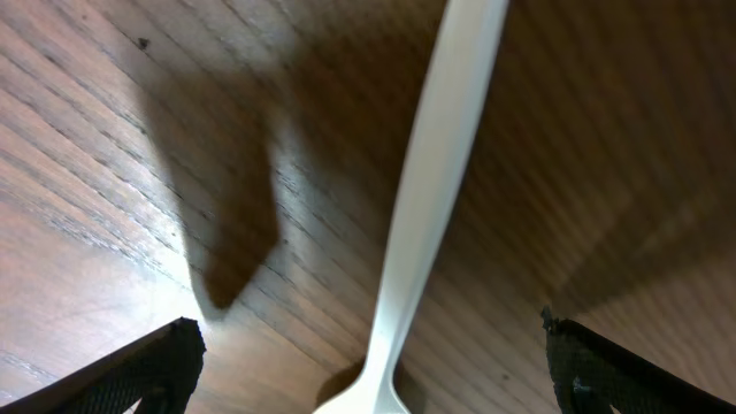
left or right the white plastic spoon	Right.
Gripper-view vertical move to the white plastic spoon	Up.
